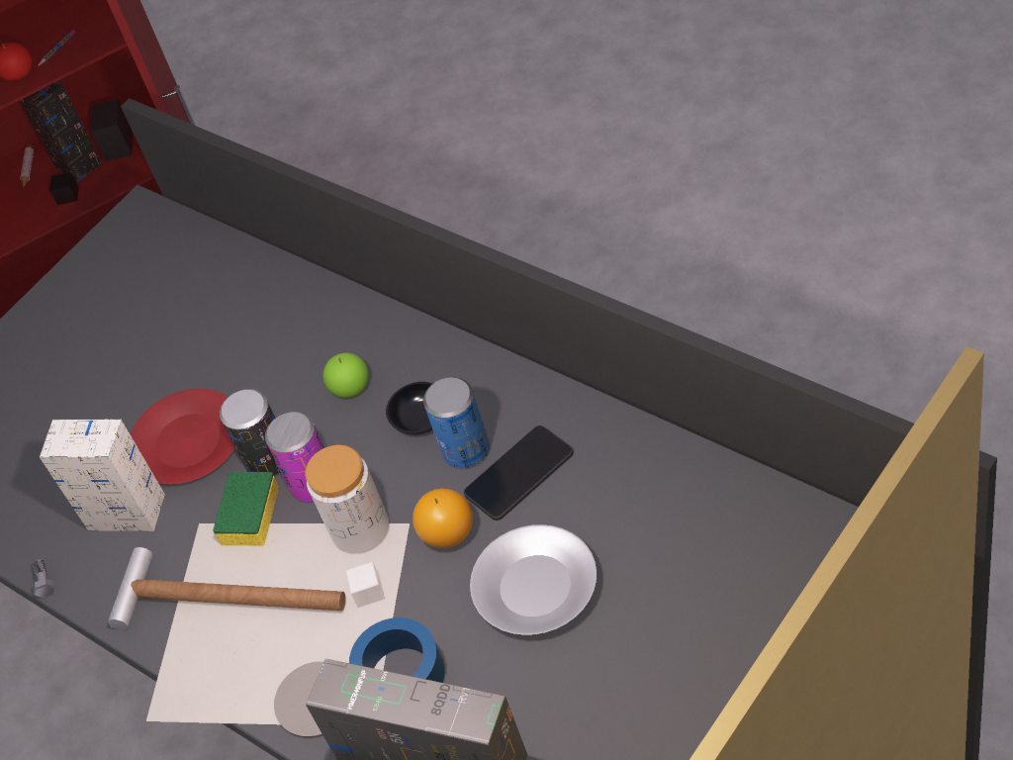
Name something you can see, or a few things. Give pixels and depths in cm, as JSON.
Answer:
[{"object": "sponge", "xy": [245, 509], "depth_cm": 230.9}, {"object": "jar", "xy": [346, 499], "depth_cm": 217.9}]

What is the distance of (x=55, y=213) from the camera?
343.8 centimetres

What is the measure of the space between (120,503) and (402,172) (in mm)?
1626

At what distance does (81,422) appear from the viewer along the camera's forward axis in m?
2.27

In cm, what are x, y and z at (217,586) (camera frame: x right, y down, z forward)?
(-37.4, 26.6, 225.2)

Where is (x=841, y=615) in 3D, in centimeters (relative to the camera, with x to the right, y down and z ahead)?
(33.6, 23.6, 175.2)

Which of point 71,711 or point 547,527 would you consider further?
point 71,711

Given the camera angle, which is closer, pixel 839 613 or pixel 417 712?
pixel 839 613

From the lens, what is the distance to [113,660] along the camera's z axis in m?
3.14

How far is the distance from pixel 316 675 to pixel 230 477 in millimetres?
327

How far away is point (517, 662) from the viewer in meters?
2.13

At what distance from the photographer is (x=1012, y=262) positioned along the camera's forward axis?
3329mm

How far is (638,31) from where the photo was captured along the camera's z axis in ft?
12.92

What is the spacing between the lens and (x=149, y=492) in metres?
2.35

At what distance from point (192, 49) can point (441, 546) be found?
2.31 meters

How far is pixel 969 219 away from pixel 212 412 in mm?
1670

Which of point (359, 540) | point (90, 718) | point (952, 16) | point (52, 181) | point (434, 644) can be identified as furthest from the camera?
point (952, 16)

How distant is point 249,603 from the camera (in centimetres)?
223.9
